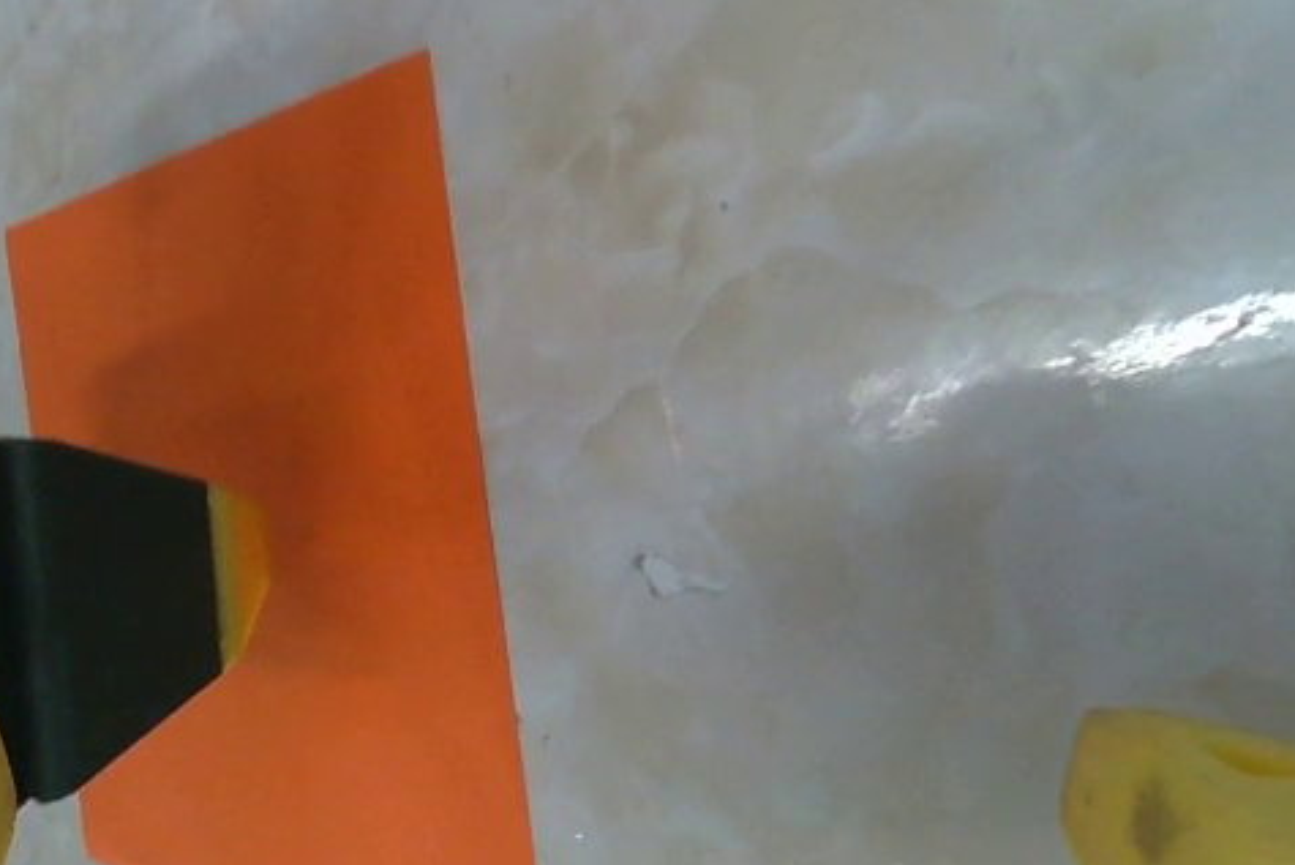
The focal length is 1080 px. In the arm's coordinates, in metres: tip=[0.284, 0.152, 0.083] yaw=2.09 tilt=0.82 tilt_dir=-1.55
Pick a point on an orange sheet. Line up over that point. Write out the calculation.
Orange sheet: at (244, 317)
Spot straight below the gripper: (902, 579)
Error right in the image ~ -0.156 m
Error up in the image ~ 0.030 m
Image right, in the arm's axes = (cos(yaw), sin(yaw)) = (cos(2.09), sin(2.09)) = (-0.496, 0.868)
Image up, in the arm's axes = (-sin(yaw), cos(yaw)) = (-0.868, -0.496)
Move = error right * image right + error up * image up = -0.156 * (-0.496, 0.868) + 0.030 * (-0.868, -0.496) = (0.051, -0.150) m
Target = tip + move = (0.284, 0.152) + (0.051, -0.150) = (0.335, 0.002) m
Distance to move = sqrt(0.051**2 + (-0.150)**2) = 0.158 m
Lined up before moving (within 0.02 m)? 0.158 >= 0.02, so no
